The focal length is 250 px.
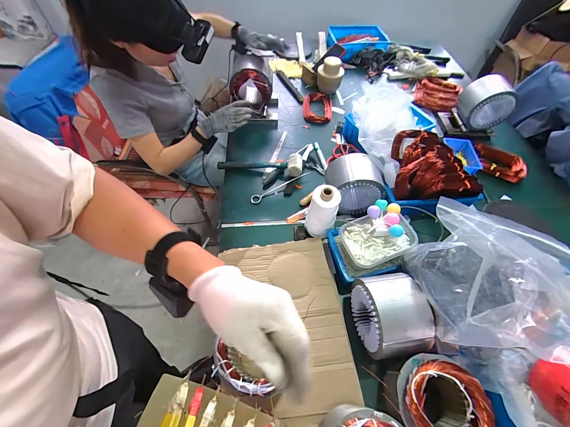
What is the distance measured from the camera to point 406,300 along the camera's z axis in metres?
0.479

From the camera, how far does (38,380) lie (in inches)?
9.57

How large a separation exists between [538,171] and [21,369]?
1.470 meters

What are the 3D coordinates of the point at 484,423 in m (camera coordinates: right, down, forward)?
(0.320, 0.338, 0.397)

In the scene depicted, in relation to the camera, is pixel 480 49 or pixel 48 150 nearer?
pixel 48 150

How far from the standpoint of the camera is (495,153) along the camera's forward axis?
90.5cm

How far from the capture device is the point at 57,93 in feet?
2.951

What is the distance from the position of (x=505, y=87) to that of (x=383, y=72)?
0.513 meters

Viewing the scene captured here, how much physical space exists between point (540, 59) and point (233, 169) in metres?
2.231

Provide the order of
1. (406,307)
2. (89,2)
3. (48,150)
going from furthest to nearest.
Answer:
1. (89,2)
2. (406,307)
3. (48,150)

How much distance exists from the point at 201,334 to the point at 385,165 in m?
1.182

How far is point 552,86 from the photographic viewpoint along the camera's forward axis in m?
1.005

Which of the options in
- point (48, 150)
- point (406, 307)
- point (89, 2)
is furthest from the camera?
point (89, 2)

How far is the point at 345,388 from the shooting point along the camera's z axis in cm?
51.7

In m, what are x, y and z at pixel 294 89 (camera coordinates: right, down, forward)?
(0.044, -0.564, 1.126)

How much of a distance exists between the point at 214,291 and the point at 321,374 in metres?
0.413

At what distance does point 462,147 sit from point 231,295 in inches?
41.30

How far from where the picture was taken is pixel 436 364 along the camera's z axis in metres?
0.440

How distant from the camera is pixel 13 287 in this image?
8.76 inches

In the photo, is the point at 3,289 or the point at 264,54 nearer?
the point at 3,289

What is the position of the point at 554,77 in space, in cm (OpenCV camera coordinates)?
(110.7, -56.0, 101.4)

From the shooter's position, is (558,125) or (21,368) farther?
(558,125)

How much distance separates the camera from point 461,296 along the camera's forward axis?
41.8 cm
